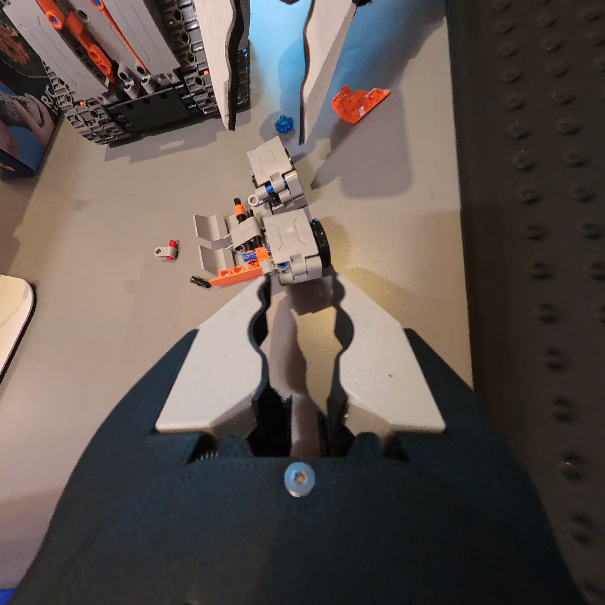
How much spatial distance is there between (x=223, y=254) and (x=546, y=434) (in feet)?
0.66

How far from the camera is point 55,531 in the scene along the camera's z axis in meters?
0.05

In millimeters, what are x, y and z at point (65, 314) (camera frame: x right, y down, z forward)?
(-196, 10, 210)

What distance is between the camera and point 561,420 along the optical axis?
11.0 cm

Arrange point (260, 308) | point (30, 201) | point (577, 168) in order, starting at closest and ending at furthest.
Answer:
point (260, 308) → point (577, 168) → point (30, 201)

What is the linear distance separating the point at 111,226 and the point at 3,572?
250 millimetres

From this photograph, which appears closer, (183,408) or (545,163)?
(183,408)

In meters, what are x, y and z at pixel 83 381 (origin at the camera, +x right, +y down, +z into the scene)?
(-0.163, 0.059, 0.189)

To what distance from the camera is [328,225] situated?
0.598ft

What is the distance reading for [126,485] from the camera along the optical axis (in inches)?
2.03

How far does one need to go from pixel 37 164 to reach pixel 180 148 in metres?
0.17

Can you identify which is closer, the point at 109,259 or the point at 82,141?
the point at 109,259

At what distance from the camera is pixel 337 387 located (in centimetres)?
7.2

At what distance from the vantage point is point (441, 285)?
0.15 metres

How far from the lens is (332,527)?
43mm

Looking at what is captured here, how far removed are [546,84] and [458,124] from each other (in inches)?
1.82

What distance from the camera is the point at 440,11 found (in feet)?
0.70

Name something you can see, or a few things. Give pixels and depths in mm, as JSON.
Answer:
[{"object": "dark studded wall", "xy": [540, 262], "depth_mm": 129}, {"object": "large grey-orange model", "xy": [114, 65], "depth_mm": 203}, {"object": "black pin", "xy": [200, 281], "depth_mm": 186}, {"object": "red pin", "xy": [167, 252], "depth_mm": 196}]
